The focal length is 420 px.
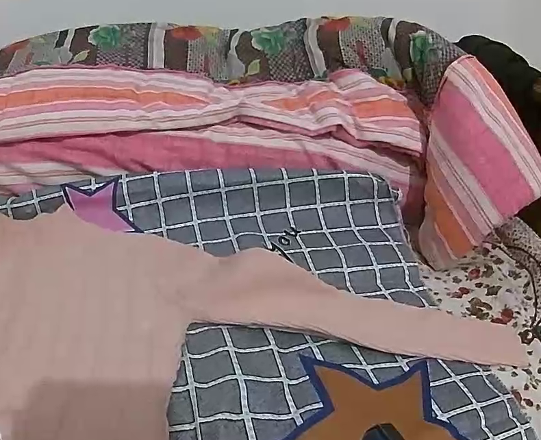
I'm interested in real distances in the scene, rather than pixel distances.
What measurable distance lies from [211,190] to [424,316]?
0.31m

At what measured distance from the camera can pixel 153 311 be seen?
0.40m

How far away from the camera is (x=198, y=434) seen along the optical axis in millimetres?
273

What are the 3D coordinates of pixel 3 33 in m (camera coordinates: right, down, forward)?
(-0.475, -0.389, 0.639)

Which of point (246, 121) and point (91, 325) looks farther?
point (246, 121)

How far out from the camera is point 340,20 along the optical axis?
673 mm

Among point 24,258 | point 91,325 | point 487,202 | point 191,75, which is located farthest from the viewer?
point 191,75

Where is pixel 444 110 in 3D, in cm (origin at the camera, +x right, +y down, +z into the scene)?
(25.8, -16.7, 57.4)

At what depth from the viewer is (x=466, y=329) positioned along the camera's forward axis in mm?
436

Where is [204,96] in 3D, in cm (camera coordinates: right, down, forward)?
(-9.2, -19.0, 62.1)

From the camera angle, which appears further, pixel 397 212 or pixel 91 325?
pixel 397 212

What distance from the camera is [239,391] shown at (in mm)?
313

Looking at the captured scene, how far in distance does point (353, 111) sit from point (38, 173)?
464 millimetres

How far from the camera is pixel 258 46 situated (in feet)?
2.26

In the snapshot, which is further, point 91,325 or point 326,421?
point 91,325

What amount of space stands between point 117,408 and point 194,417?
61mm

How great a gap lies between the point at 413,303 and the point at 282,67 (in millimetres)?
432

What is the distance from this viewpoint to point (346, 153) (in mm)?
613

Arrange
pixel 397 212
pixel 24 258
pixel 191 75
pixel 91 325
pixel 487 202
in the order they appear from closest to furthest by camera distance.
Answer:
pixel 91 325, pixel 24 258, pixel 487 202, pixel 397 212, pixel 191 75

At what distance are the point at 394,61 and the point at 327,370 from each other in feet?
1.69

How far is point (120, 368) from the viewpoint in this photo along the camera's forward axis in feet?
1.06

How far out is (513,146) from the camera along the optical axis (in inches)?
20.15

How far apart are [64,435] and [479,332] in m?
0.44
